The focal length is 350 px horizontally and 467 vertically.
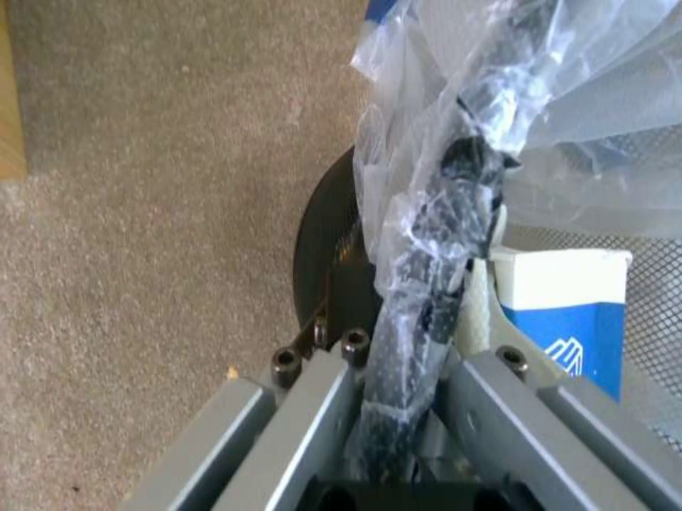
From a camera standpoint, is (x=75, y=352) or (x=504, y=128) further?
(x=75, y=352)

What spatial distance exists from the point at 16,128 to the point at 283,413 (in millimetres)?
323

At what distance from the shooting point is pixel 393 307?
81 millimetres

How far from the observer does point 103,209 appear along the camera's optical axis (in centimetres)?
29.1

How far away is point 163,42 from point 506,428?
1.195 ft

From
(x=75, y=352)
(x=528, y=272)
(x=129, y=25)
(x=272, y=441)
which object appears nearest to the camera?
(x=272, y=441)

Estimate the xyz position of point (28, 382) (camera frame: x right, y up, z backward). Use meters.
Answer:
(-0.240, -0.071, -0.266)

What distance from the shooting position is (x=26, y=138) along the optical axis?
0.912 ft

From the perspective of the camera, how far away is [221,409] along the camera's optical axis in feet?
0.250

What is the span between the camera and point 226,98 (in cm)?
33.3

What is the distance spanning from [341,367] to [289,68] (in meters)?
0.323

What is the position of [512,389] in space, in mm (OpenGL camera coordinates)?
(38, -22, -76)

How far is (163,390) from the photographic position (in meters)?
0.296

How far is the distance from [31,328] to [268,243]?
193mm

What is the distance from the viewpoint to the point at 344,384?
8.6 cm

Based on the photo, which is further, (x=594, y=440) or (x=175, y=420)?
(x=175, y=420)

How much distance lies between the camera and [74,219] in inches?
11.17

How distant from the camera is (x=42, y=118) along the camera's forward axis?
28.3 centimetres

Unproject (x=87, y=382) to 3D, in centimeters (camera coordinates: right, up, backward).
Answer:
(-20.3, -7.4, -27.8)

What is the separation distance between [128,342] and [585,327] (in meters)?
0.334

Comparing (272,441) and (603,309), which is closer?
(272,441)

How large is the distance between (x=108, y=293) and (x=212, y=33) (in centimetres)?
20.5

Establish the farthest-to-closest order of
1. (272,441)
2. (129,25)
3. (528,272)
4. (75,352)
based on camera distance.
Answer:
(129,25) > (75,352) > (528,272) > (272,441)
